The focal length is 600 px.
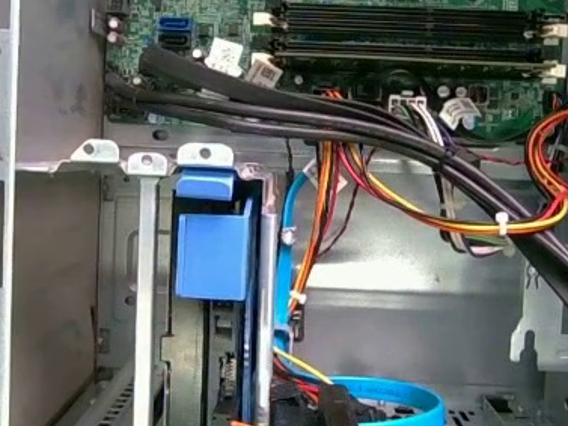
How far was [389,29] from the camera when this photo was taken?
11.97 inches

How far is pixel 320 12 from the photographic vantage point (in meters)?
0.305

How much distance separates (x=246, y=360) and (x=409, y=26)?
0.645 feet

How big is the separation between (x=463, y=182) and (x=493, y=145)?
80mm

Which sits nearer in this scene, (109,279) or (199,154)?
(199,154)

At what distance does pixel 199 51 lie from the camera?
12.07 inches

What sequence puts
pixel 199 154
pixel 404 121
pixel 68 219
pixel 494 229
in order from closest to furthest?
pixel 199 154 < pixel 494 229 < pixel 404 121 < pixel 68 219

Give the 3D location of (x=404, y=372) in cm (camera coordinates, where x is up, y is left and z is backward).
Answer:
(-9.1, -6.9, -34.8)

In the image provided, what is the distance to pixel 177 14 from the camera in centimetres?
31.3

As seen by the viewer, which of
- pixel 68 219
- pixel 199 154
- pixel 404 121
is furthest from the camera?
pixel 68 219

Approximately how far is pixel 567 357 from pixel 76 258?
0.795 ft

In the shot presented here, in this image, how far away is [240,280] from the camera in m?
0.185

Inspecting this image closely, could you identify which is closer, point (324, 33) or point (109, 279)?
point (324, 33)

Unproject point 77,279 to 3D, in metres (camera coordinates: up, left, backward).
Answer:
(-0.033, 0.105, -0.303)

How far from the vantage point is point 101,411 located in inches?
10.76

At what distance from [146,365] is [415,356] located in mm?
197

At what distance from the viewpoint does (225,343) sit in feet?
0.629

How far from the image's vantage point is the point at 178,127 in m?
0.328

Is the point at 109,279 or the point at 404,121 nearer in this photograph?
the point at 404,121

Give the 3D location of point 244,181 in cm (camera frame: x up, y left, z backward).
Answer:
(1.0, 1.3, -19.1)

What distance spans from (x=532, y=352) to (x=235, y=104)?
182 millimetres

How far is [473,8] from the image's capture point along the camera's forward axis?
1.011 ft

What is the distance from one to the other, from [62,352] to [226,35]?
7.05 inches
